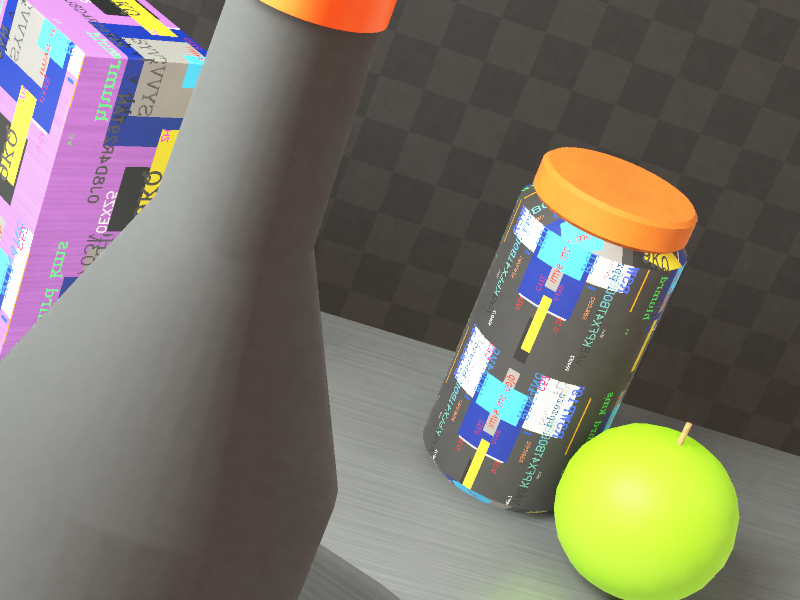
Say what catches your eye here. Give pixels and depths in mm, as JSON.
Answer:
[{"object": "jar", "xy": [558, 326], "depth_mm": 701}]

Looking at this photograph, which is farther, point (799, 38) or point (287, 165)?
point (799, 38)

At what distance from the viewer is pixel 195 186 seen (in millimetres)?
308

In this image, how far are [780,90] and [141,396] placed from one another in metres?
0.630

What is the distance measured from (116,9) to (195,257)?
38.2cm

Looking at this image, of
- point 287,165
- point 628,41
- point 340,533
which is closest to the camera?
point 287,165

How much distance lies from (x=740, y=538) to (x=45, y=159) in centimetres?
37.6

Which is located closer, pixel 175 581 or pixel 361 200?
pixel 175 581

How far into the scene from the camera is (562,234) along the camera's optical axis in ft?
2.267

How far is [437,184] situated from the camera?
896 mm

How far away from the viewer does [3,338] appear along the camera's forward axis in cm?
66.3

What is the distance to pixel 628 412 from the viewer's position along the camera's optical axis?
2.877ft

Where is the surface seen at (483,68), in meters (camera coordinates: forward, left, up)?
(0.868, -0.043, 0.120)

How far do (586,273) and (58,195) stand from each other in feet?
0.704

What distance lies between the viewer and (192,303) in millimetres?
310

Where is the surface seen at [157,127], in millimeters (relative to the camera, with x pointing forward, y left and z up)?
(652, 94, 67)

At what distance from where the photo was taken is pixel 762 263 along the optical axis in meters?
0.920

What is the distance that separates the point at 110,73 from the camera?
0.625 m
